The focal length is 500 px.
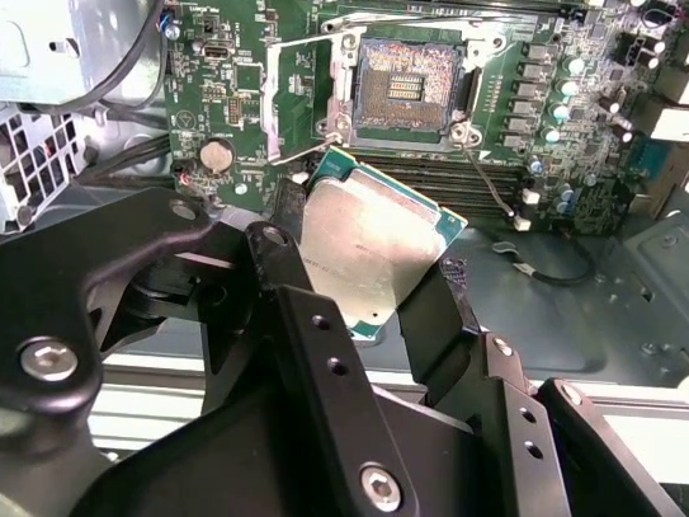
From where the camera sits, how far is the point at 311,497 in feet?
0.21

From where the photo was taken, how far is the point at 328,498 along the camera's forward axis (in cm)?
6.2

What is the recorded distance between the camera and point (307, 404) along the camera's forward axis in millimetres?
72

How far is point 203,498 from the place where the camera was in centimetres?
5.9

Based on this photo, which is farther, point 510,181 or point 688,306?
point 510,181

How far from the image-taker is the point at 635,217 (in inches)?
12.80

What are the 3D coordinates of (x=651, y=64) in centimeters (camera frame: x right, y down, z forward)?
(16.8, -10.6, 28.0)

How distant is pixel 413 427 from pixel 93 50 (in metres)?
0.31

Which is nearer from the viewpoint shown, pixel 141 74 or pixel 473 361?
pixel 473 361

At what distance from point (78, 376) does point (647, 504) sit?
3.75 inches

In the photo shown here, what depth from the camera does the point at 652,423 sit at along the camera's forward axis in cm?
23.7

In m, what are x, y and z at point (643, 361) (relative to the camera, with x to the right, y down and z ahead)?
(0.152, 0.052, 0.256)

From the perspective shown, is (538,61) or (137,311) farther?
(538,61)

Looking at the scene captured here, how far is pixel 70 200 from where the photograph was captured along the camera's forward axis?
0.33 m

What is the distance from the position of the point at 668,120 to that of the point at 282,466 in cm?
30.1

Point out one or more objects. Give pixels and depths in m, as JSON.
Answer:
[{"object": "cpu", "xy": [371, 239], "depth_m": 0.143}]

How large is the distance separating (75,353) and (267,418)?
0.03 metres

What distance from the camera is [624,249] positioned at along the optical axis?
0.30 meters
